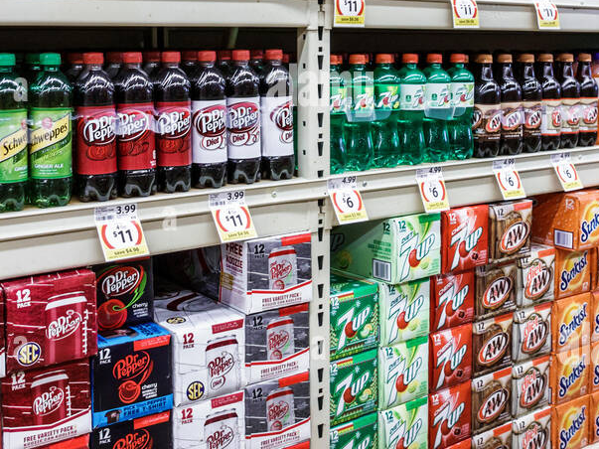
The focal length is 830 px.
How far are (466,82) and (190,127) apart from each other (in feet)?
2.85

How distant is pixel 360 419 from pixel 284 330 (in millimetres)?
383

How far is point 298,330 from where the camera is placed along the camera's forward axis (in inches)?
82.7

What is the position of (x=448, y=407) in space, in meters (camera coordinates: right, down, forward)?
(0.43, 0.52, 2.43)

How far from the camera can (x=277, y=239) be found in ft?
6.62

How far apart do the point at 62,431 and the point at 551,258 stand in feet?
5.05

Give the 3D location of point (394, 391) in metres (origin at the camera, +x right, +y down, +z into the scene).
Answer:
(0.26, 0.45, 2.31)

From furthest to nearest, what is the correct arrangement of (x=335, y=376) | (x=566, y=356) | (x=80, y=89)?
1. (x=566, y=356)
2. (x=335, y=376)
3. (x=80, y=89)

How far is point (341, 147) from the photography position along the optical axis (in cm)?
227

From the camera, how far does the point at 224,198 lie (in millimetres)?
1914

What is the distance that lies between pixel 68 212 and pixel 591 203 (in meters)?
1.66

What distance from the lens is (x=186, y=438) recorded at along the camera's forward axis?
1.94 m

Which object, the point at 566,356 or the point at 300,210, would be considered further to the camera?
the point at 566,356

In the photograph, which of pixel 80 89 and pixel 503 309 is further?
pixel 503 309

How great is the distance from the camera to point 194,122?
6.25 ft

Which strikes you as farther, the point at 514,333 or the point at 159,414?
the point at 514,333

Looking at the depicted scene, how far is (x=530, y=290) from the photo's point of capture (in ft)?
8.33

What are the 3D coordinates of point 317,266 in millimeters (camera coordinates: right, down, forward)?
(46, 103, 2106)

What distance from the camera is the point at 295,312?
6.87 feet

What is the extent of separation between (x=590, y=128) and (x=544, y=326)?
26.4 inches

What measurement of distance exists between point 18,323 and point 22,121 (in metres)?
0.40

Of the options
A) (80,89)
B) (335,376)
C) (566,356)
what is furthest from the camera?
(566,356)

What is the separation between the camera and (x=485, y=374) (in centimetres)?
251
